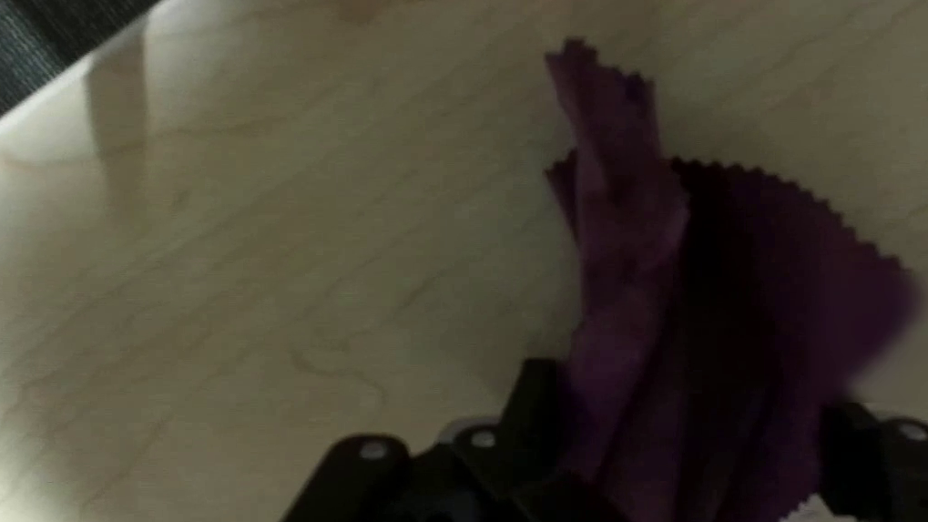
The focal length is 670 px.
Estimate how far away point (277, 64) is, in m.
0.134
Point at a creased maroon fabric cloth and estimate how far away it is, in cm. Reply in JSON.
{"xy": [746, 303], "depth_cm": 15.1}
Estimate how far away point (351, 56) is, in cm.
13.4
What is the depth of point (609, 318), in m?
0.142
